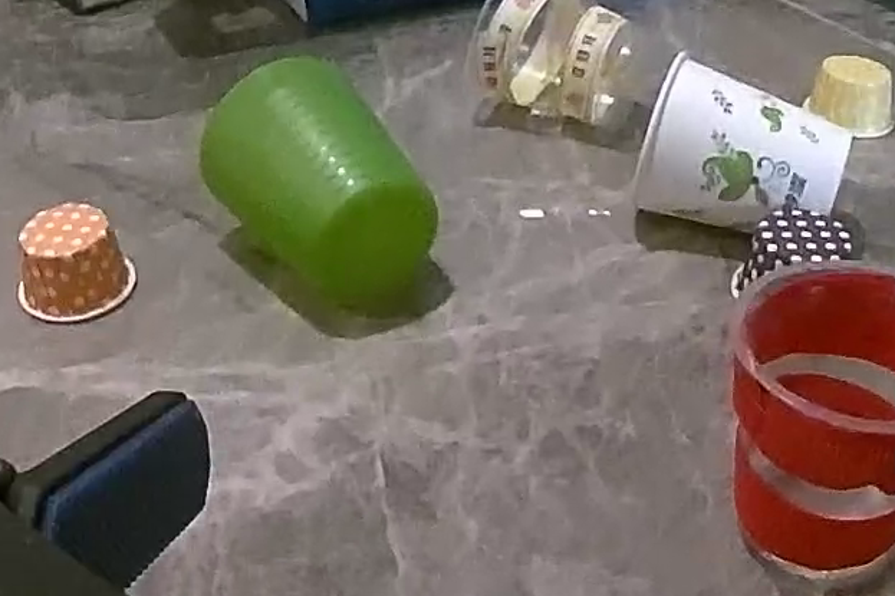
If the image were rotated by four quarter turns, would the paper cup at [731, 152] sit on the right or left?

Right

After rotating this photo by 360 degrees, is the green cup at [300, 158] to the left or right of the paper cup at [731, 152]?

Left

